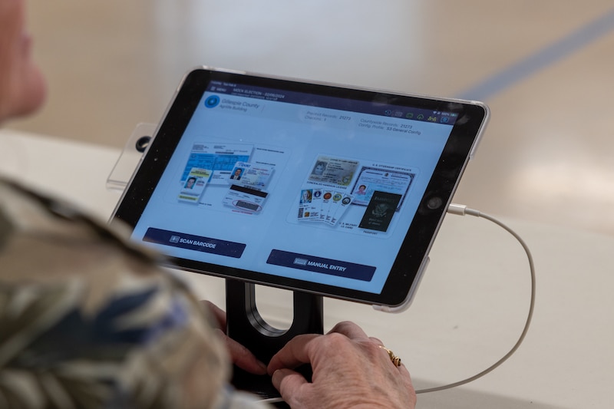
What's the camera depth reading for the tablet at (302, 184)?
106.1 cm
In this picture, how far from the camera is pixel (218, 171)?
108.8 cm
Taking 50 cm as the threshold, is pixel (467, 331) beyond it from the camera?
Yes
What's the depth to pixel (296, 254)?
103.6 cm
What is the distance between the camera and pixel (316, 129)?
108.7 cm
